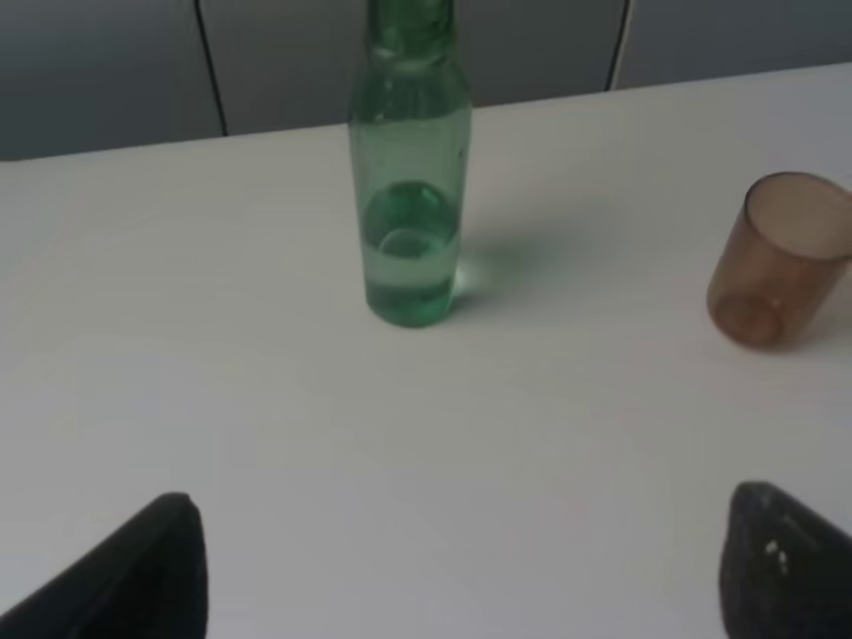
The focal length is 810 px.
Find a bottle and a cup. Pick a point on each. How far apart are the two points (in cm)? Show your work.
Bottle: at (409, 187), depth ≈ 43.2 cm
Cup: at (779, 260), depth ≈ 45.4 cm
Offset in the image plane ≈ 20.9 cm
Depth offset = 45.4 − 43.2 = 2.2 cm
Total distance = √(offset in the image plane² + depth offset²) = √(20.9² + 2.2²) = 21.0 cm
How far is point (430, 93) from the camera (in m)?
0.393
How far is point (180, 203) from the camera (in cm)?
58.4
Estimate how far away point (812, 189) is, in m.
0.483
